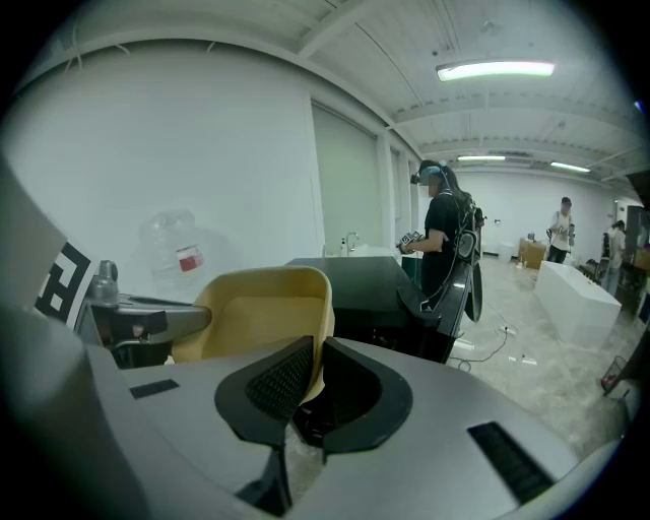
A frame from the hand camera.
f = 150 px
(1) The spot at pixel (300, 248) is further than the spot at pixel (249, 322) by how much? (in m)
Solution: 1.073 m
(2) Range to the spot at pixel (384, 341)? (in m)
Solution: 0.280 m
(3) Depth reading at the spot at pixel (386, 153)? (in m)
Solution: 2.072 m
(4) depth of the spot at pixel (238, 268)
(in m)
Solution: 0.908 m
